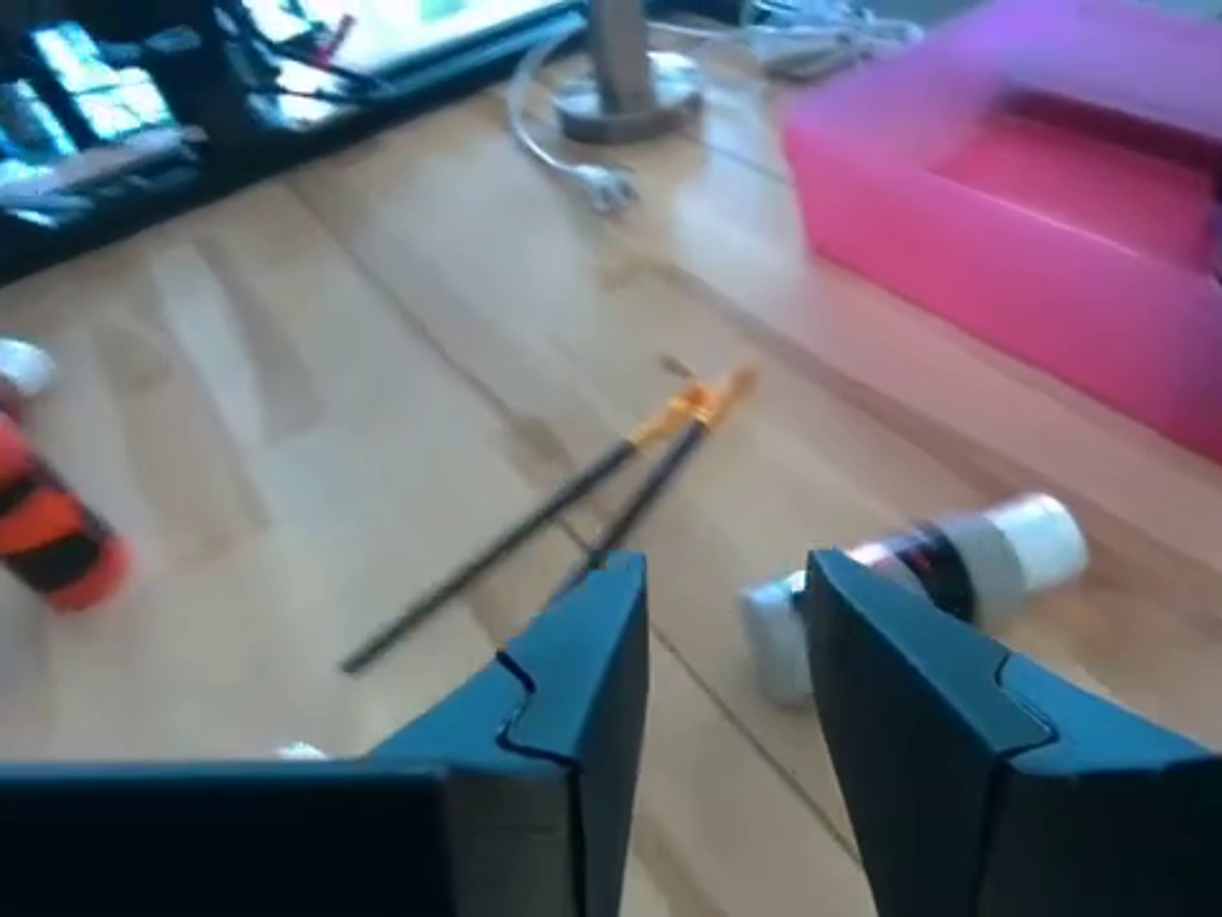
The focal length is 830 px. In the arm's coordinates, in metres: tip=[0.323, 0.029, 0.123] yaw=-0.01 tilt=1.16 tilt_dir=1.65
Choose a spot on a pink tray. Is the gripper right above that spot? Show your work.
Pink tray: at (1006, 156)
Going straight down, the gripper lands at: (820, 914)
Gap right in the picture ≈ 0.146 m
Gap up in the picture ≈ 0.361 m
Picture right, in the arm's axes = (cos(yaw), sin(yaw)) = (cos(-0.01), sin(-0.01)) = (1.000, -0.010)
Picture up, in the arm's axes = (-sin(yaw), cos(yaw)) = (0.010, 1.000)
Move = gap right × picture right + gap up × picture up = 0.146 × (1.000, -0.010) + 0.361 × (0.010, 1.000) = (0.150, 0.360) m
Goal = tip + move = (0.323, 0.029) + (0.150, 0.360) = (0.473, 0.389) m
Length of the move = √(0.150² + 0.360²) = 0.390 m
Lined up (within 0.02 m)? 0.390 ≥ 0.02, so no
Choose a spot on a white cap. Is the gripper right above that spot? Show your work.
White cap: at (1034, 520)
Going straight down, the gripper lands at: (820, 914)
Gap right in the picture ≈ 0.077 m
Gap up in the picture ≈ 0.094 m
Picture right, in the arm's axes = (cos(yaw), sin(yaw)) = (cos(-0.01), sin(-0.01)) = (1.000, -0.010)
Picture up, in the arm's axes = (-sin(yaw), cos(yaw)) = (0.010, 1.000)
Move = gap right × picture right + gap up × picture up = 0.077 × (1.000, -0.010) + 0.094 × (0.010, 1.000) = (0.078, 0.093) m
Goal = tip + move = (0.323, 0.029) + (0.078, 0.093) = (0.401, 0.122) m
Length of the move = √(0.078² + 0.093²) = 0.121 m
Lined up (within 0.02 m)? 0.121 ≥ 0.02, so no
